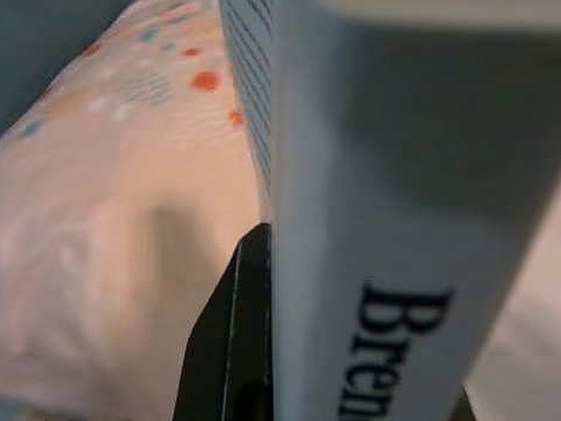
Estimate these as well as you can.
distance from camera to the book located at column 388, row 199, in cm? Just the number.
4.3

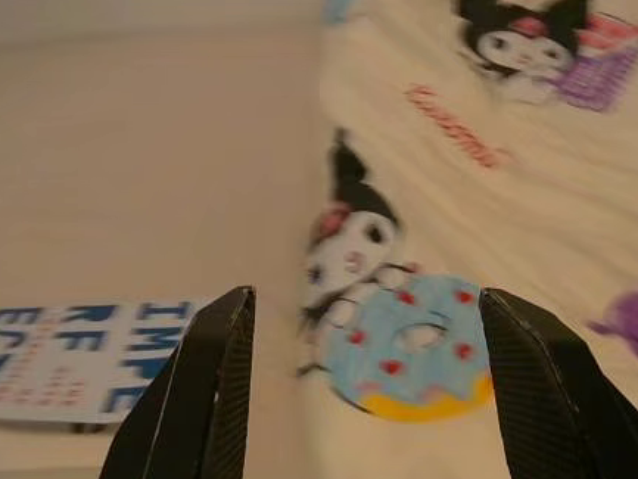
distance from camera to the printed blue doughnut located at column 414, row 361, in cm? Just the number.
44.1

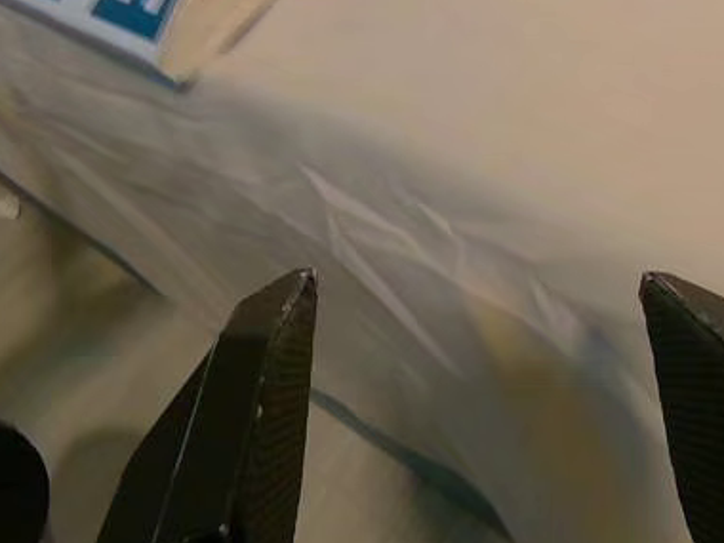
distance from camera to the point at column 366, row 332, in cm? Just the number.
25.3

